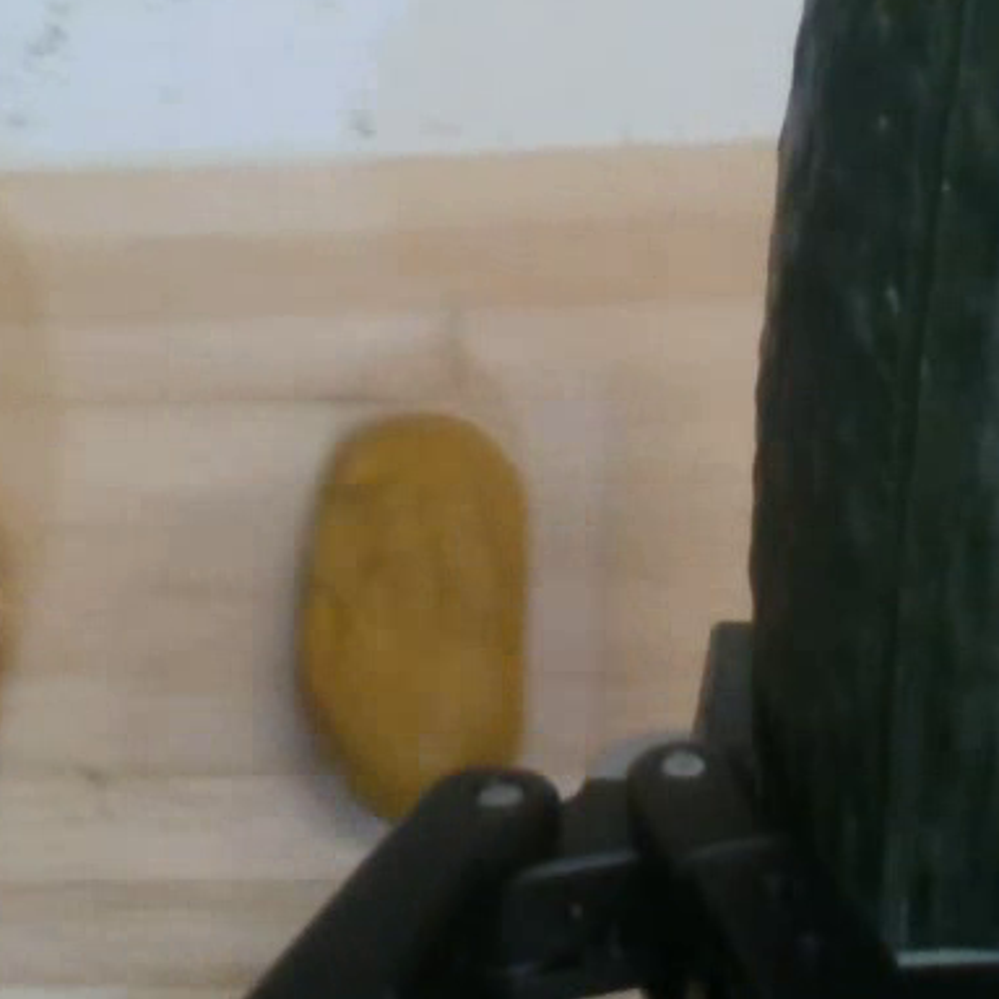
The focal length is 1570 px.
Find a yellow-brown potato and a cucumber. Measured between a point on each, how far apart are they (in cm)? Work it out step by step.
Yellow-brown potato: at (414, 604), depth: about 33.8 cm
Cucumber: at (961, 388), depth: about 13.0 cm
Gap in the image plane: about 7.9 cm
Depth gap = 33.8 - 13.0 = 20.8 cm
Distance = sqrt(gap in the image plane^2 + depth gap^2) = sqrt(7.9^2 + 20.8^2) = 22.2 cm
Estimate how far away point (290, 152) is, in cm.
43.9
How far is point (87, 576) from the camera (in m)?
0.403
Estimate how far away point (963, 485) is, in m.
0.132
